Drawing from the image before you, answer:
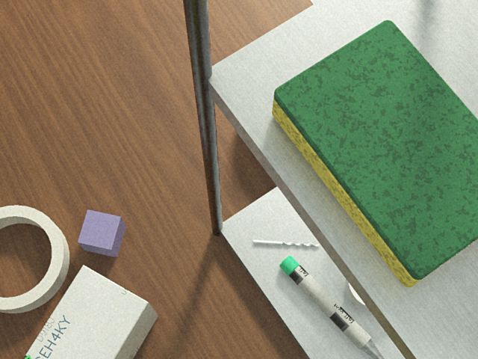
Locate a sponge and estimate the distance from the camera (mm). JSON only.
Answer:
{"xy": [389, 148], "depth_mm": 319}

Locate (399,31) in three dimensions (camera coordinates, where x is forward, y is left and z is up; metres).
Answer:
(0.339, -0.079, 0.073)

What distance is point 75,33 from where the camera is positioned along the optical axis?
2.409ft

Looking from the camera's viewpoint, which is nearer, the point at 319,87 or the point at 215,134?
the point at 319,87

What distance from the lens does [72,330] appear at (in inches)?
21.85

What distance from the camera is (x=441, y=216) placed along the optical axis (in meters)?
0.308

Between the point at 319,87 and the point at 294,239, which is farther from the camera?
the point at 294,239

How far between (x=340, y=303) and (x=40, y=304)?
0.275 metres

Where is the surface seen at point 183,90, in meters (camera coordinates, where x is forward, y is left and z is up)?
(0.713, 0.058, 0.092)

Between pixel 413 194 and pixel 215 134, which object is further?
pixel 215 134

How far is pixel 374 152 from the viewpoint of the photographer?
12.54 inches

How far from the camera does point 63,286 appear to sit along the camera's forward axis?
0.646 meters

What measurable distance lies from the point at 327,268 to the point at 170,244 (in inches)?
5.91

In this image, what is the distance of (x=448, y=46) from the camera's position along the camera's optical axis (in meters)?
0.366

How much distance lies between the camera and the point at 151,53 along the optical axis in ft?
2.384

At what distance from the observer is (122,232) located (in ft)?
2.143

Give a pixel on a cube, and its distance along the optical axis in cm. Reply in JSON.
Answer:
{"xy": [101, 233], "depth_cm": 62.9}

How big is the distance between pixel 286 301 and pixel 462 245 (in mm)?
335

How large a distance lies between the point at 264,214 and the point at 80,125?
211 mm
